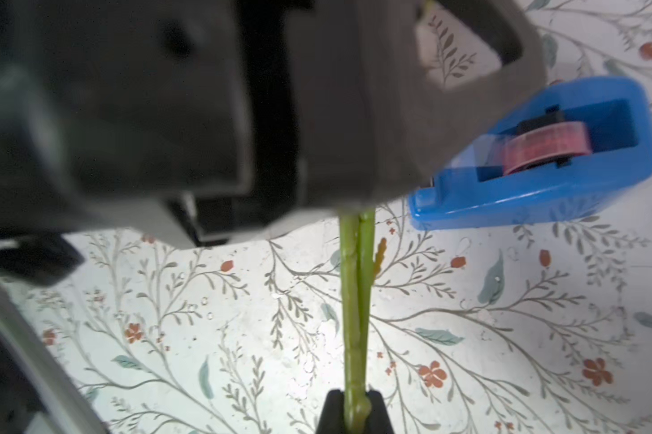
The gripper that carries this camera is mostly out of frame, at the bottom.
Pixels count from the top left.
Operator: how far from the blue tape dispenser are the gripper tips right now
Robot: 0.143 m
